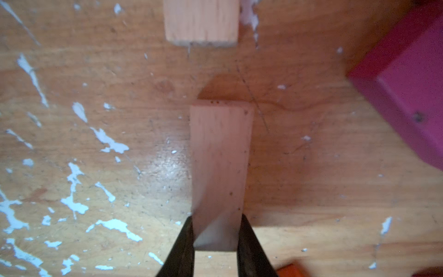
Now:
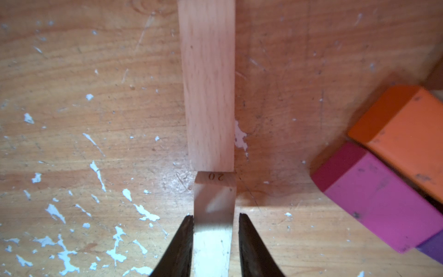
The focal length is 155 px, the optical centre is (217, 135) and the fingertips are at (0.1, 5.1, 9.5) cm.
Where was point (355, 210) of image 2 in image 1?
[417, 109]
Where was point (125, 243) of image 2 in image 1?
[85, 188]
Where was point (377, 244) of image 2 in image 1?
[417, 180]
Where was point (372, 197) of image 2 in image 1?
out of view
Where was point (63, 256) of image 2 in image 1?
[4, 208]
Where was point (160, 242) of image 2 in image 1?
[131, 184]
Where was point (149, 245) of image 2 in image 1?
[117, 189]
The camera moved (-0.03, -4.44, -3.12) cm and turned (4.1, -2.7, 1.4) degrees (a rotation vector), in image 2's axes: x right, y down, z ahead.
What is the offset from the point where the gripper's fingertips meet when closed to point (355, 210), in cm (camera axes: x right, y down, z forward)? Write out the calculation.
Same point in image 1: (417, 109)
Lens distortion: small
With the camera's turn undone = (417, 109) rotated by (-4.1, 2.7, -1.4) degrees = (435, 114)
Parallax in y = 114 - 210 = -96 px
Pixels from centre = 114 - 135 = -21 px
Depth = (focal length · move down - pixels from centre · move ahead) / parallax = (155 · (-4.44) - (-21) · (-3.12)) / (-96) = (-688.2 - 65.52) / (-96) = -753.72 / (-96) = 7.9 cm
Right of the camera ≈ 7.0 cm
Down from the camera ≈ 3.6 cm
From the fingertips = (right, down, depth) - fingertips = (7.0, 3.6, 7.9) - (0.1, 5.1, 9.5) = (6.9, -1.5, -1.6) cm
Between the fingers? no
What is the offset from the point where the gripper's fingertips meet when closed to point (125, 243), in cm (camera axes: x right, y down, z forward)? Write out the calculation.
Same point in image 1: (85, 188)
Lens distortion: small, but non-square pixels can throw off triangulation
Estimated depth ≈ 12.9 cm
Right of the camera ≈ -7.6 cm
Down from the camera ≈ 8.4 cm
From the fingertips = (right, down, depth) - fingertips = (-7.6, 8.4, 12.9) - (0.1, 5.1, 9.5) = (-7.7, 3.3, 3.4) cm
Between the fingers? no
